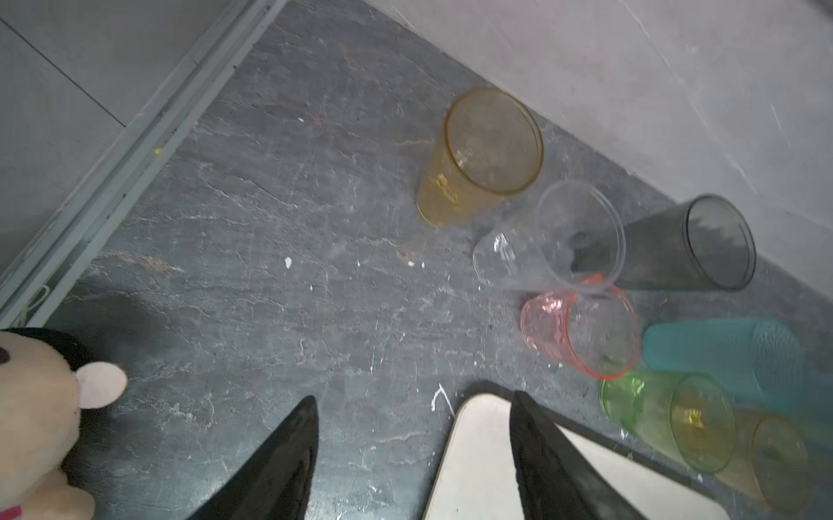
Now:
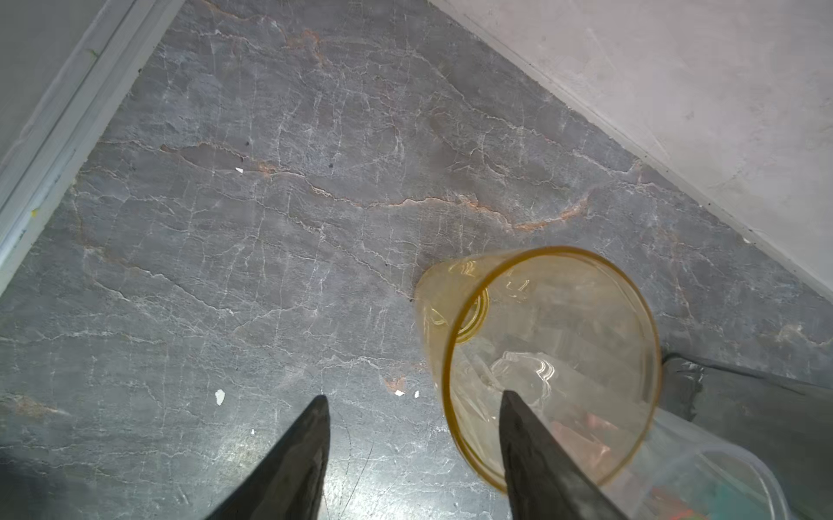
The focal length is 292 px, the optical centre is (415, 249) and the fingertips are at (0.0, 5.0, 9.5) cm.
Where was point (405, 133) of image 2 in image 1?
[403, 102]
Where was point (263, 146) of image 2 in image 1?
[315, 106]
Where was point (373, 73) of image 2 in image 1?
[381, 68]
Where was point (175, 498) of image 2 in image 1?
[255, 334]
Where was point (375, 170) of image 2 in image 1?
[385, 122]
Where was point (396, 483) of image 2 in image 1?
[413, 328]
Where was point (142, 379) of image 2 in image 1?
[235, 248]
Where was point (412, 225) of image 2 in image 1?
[411, 156]
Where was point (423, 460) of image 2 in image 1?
[431, 312]
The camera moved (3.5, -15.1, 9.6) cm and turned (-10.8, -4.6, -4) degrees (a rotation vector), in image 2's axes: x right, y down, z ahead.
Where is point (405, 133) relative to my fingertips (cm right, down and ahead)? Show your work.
Match in image 1: (403, 102)
Lens distortion: small, but non-square pixels can throw off triangulation
Depth ≈ 22.9 cm
Right of the camera ≈ -0.8 cm
Down from the camera ≈ -8.5 cm
From the fingertips = (right, down, depth) - fingertips = (-0.8, -8.5, 22.9) - (0.0, 5.0, 9.5) = (-0.8, -13.5, 13.4) cm
Between the fingers? no
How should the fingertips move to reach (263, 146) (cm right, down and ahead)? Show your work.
Match in image 1: (315, 106)
Lens distortion: small, but non-square pixels can throw off triangulation
Depth ≈ 21.2 cm
Right of the camera ≈ -11.1 cm
Down from the camera ≈ -7.0 cm
From the fingertips = (right, down, depth) - fingertips = (-11.1, -7.0, 21.2) - (0.0, 5.0, 9.5) = (-11.1, -12.0, 11.7) cm
Between the fingers? no
